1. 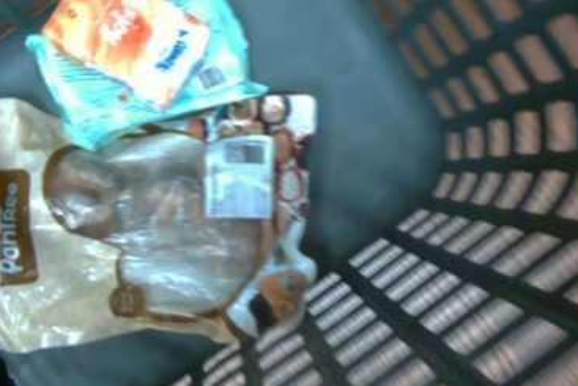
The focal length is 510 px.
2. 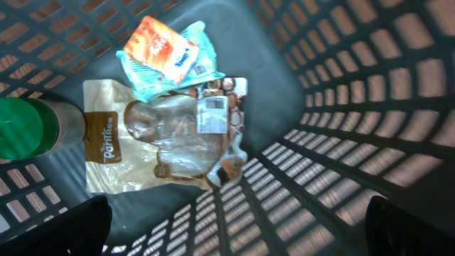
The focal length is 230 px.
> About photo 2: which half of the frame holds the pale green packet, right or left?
left
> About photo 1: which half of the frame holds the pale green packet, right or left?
left
